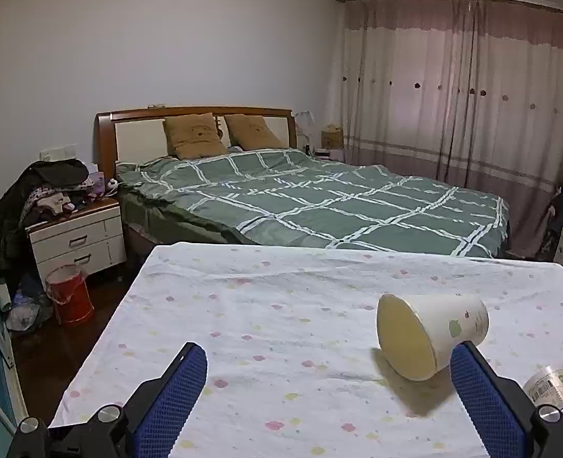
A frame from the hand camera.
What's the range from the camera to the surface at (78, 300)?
Maybe 136.2 centimeters.
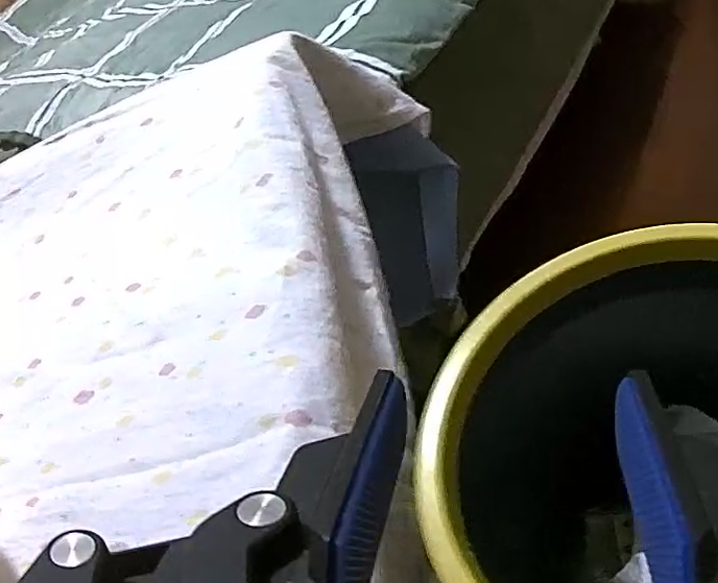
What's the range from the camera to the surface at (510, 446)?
Maybe 31.2 centimeters.
